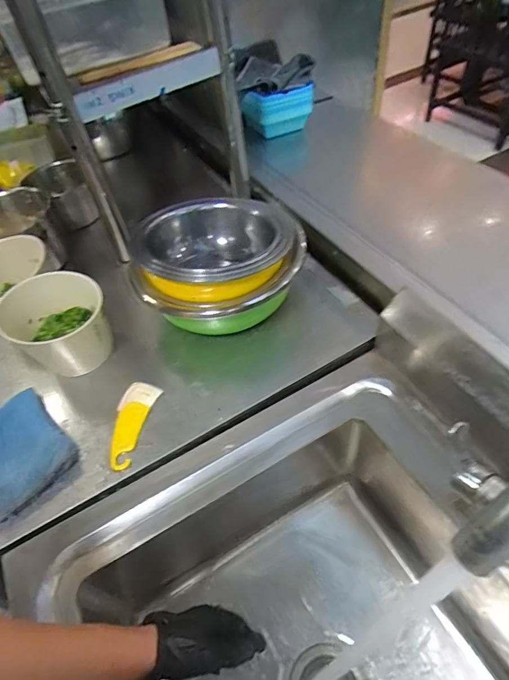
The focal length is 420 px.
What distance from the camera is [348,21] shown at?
105.5 cm

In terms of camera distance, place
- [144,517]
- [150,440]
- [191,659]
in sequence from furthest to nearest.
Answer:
[150,440]
[144,517]
[191,659]

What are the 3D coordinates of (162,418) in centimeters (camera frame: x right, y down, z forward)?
(-12.8, 10.9, 59.0)

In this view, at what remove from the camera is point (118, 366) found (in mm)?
664

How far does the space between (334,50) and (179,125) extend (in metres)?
0.451

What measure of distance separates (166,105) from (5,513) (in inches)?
34.63

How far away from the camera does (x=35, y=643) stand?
12.97 inches

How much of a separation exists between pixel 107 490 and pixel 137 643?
7.78 inches

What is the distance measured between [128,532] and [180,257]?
0.416 m

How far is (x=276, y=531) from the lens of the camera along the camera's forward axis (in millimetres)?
700

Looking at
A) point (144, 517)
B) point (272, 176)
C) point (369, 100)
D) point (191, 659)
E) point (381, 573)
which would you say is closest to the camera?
point (191, 659)

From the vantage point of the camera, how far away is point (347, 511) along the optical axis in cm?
71.0

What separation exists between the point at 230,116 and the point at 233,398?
0.544m

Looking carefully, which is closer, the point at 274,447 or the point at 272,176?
the point at 274,447

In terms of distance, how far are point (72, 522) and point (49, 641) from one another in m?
0.193

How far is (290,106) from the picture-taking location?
0.926m

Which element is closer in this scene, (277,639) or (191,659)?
(191,659)

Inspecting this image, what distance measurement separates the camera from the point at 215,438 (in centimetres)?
57.3

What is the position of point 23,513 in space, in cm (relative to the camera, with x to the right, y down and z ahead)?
(-28.5, 21.4, 52.3)

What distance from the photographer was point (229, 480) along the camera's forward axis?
0.540 metres

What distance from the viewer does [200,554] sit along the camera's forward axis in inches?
26.15

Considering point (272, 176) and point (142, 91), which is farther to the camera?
point (272, 176)

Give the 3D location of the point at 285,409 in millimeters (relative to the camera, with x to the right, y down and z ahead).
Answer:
(44, 97, 598)
